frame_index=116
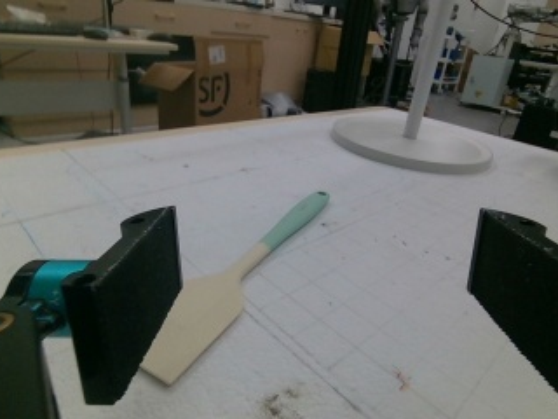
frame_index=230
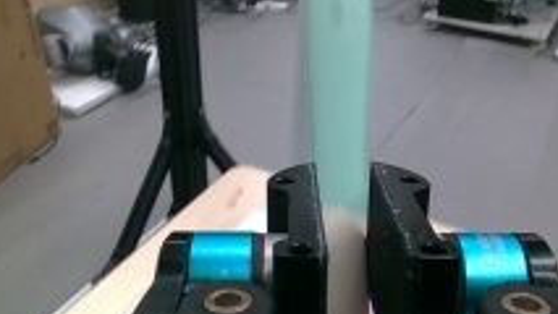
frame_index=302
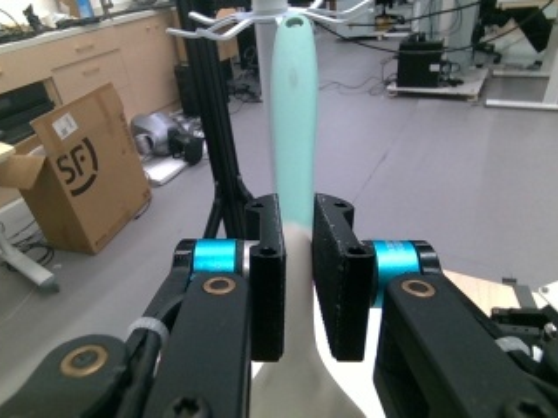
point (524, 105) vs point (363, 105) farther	point (363, 105)
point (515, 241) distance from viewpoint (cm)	157.0
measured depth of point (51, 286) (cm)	156.9
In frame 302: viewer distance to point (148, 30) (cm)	293.0
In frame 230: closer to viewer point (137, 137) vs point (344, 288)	point (344, 288)
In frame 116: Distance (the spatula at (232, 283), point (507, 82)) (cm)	545.5
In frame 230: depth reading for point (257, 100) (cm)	241.2
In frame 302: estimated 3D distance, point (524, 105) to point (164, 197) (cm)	252.0
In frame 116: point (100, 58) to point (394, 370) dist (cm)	229.8
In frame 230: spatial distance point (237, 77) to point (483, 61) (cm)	127.3
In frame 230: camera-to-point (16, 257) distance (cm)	153.3
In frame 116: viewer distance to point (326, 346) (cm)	16.4
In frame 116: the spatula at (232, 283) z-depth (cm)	19.5
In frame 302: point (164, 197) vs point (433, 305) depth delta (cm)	208.8
